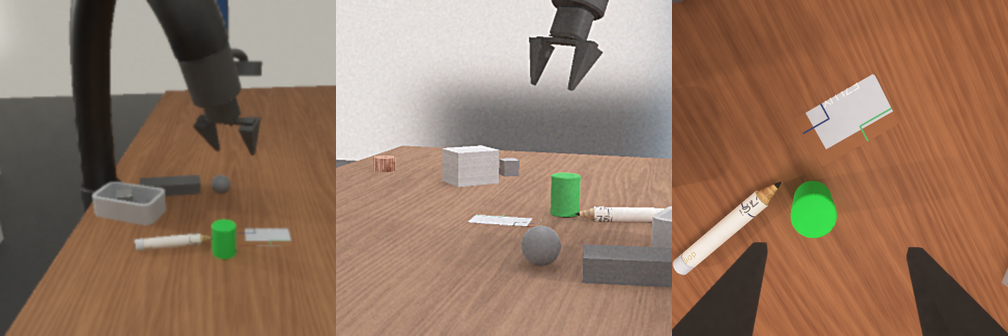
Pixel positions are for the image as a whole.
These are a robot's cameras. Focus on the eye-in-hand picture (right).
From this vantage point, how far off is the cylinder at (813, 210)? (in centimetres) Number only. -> 22.4
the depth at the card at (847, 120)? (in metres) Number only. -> 0.266
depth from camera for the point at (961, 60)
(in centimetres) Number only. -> 27.0
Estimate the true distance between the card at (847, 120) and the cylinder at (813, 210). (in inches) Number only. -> 3.7
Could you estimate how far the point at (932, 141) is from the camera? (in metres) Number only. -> 0.280
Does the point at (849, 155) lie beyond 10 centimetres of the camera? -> Yep.
